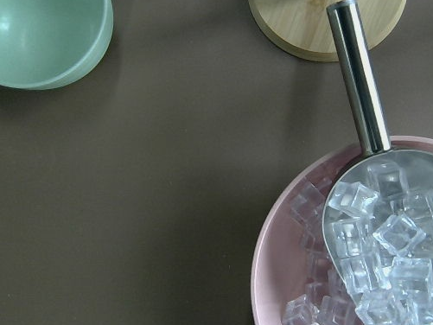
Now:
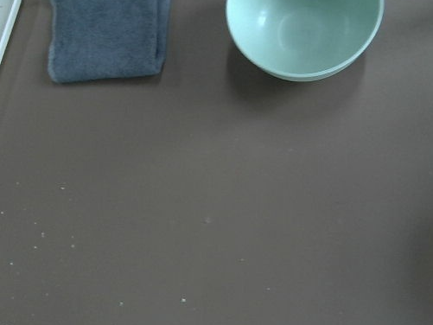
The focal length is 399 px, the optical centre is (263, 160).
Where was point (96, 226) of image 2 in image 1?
out of view
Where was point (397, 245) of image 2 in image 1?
[133, 254]
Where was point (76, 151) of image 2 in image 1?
out of view
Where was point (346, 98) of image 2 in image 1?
[97, 107]
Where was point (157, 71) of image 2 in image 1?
out of view
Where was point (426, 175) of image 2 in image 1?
[166, 186]
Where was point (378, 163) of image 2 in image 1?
[123, 173]
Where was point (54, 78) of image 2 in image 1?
out of view
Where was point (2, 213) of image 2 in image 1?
out of view
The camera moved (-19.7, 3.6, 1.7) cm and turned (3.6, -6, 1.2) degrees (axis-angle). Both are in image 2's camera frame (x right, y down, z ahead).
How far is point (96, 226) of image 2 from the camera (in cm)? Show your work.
Match in image 1: out of view, so can't triangulate
Depth by eye ≈ 40.0 cm
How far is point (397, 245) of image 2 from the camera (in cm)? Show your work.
Match in image 1: (133, 254)
Lens distortion: small
Corrected for the turn = (133, 254) rotated by (-3.6, 6, -1.2) degrees = (178, 280)
Shift in x = 178 − 397 = -219 px
Pixels from centre = 178 − 263 = -85 px
Depth = (focal length × move right − pixels from centre × move ahead) / shift = (399 × (-19.7) − (-85) × 1.7) / (-219) = (-7860.3 − (-144.5)) / (-219) = -7715.8 / (-219) = 35.2 cm
